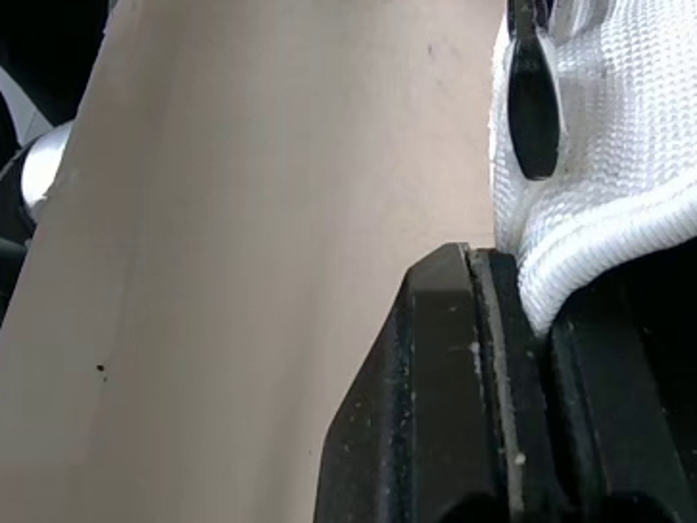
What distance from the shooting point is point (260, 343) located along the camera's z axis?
0.138m

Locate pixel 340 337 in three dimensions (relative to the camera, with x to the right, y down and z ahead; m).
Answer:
(-0.001, 0.013, 0.134)

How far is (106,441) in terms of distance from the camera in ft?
0.451

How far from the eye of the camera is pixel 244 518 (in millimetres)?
123

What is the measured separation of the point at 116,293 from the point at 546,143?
0.105m

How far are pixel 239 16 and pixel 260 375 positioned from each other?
0.100 m

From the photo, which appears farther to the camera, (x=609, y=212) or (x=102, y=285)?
(x=102, y=285)

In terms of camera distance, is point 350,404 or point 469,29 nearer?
point 350,404

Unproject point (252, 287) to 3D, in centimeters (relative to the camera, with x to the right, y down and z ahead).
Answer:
(-1.8, 0.5, 14.5)

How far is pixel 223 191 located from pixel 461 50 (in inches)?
2.35

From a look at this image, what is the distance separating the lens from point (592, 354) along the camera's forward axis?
0.062 m

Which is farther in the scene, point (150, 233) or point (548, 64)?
point (150, 233)

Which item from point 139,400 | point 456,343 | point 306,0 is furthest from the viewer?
point 306,0

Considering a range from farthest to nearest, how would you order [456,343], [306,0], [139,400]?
[306,0] → [139,400] → [456,343]

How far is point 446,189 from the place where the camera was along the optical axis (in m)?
0.143

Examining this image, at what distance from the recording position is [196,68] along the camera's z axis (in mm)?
184

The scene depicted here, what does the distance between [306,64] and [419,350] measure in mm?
123

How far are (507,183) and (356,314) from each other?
0.061 metres

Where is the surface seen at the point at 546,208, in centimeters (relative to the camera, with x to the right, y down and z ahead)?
(2.0, -0.5, 7.3)

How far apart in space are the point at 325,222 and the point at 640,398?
0.312 ft

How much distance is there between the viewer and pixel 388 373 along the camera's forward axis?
0.064 metres

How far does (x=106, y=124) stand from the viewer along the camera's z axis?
0.183m

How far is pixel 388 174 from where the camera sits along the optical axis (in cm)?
14.9
